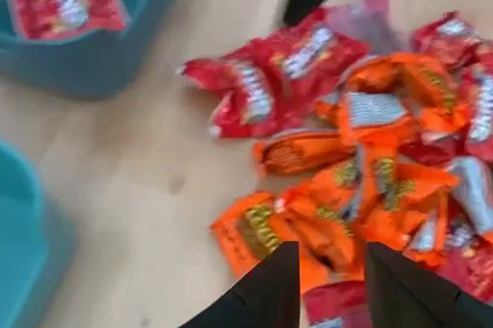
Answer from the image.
Is the red packet near 64,3 within the 600 mm mark from the gripper's fingertips when measured in a straight line?
Yes.

Moving left or right — which one takes the gripper toward the smooth teal plastic bin near 83,66?
Left.

Vertical direction only, in the image: which way is the red packet near 64,3 from the smooth teal plastic bin near 83,66, up or down?
Up.

